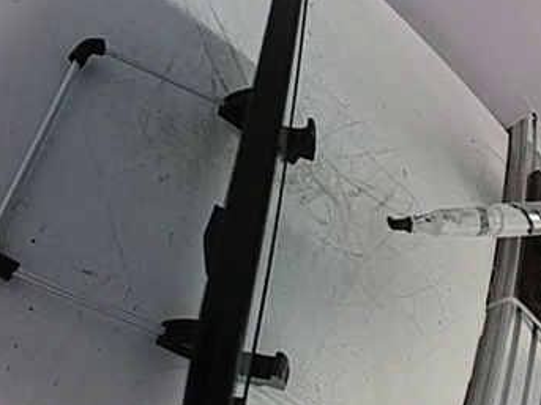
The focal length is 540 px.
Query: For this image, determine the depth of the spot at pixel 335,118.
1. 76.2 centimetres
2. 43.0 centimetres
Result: 2
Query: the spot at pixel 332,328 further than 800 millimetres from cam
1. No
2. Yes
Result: 1
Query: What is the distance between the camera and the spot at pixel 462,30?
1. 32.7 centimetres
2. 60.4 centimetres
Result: 2
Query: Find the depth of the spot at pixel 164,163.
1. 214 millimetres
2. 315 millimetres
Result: 2
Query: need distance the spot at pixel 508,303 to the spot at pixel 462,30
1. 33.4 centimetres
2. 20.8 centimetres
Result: 1
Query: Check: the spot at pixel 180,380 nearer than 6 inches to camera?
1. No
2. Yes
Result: 1
